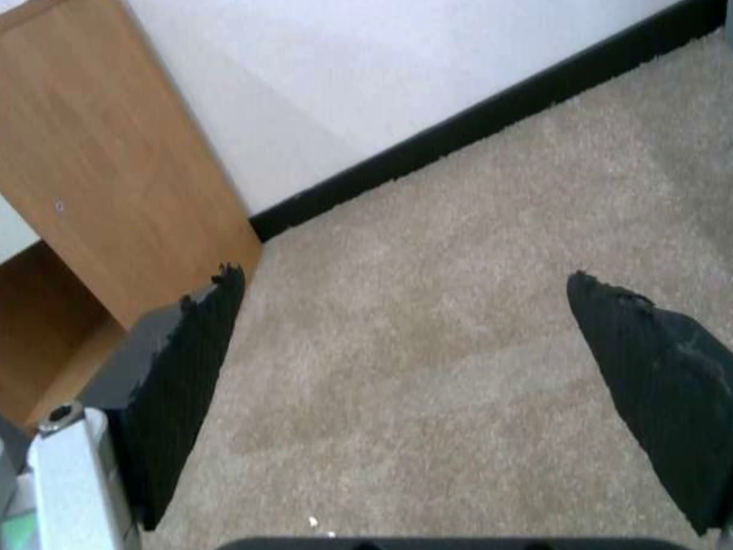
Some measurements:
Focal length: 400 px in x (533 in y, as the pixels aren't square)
viewer distance to point [587, 473] ... 33 centimeters
deeper object, point [562, 312] vs point [442, 56] ... point [442, 56]
point [419, 250] vs point [444, 488] nearer ... point [444, 488]
real distance point [225, 198] to point [592, 526] ... 72 centimeters
point [592, 526] camera distance ... 30 centimeters
